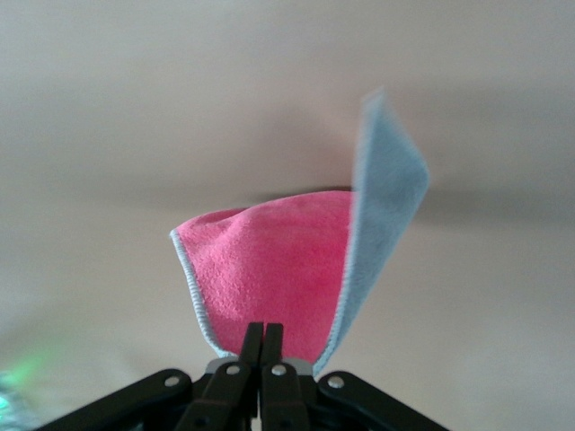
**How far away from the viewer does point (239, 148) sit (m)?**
0.408 m

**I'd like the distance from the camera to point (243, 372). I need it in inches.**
4.6 in

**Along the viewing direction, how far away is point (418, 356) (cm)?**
50.7 cm

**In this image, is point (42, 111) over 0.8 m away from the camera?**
no

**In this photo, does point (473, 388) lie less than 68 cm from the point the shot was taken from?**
yes

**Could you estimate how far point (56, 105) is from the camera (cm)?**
42.2 cm

